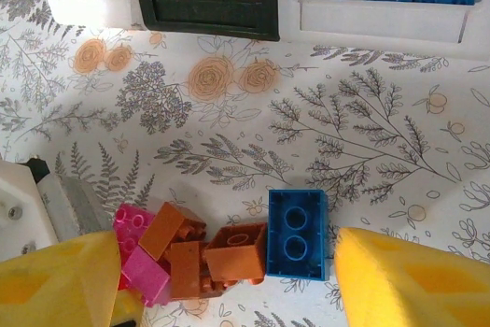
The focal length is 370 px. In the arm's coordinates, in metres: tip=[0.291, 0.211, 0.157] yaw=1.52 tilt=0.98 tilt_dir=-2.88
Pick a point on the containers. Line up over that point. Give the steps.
Containers: at (202, 30)
Going straight down, the gripper lands at: (320, 271)
Offset right in the image ≈ -0.065 m
Offset up in the image ≈ 0.172 m
Image right, in the arm's axes = (cos(yaw), sin(yaw)) = (cos(1.52), sin(1.52)) = (0.051, 0.999)
Image up, in the arm's axes = (-sin(yaw), cos(yaw)) = (-0.999, 0.051)
Move = offset right * image right + offset up * image up = -0.065 * (0.051, 0.999) + 0.172 * (-0.999, 0.051) = (-0.175, -0.056) m
New position = tip + move = (0.291, 0.211) + (-0.175, -0.056) = (0.116, 0.155) m
Distance to move = sqrt((-0.175)^2 + (-0.056)^2) = 0.184 m
Lined up already (within 0.02 m)? 0.184 >= 0.02, so no
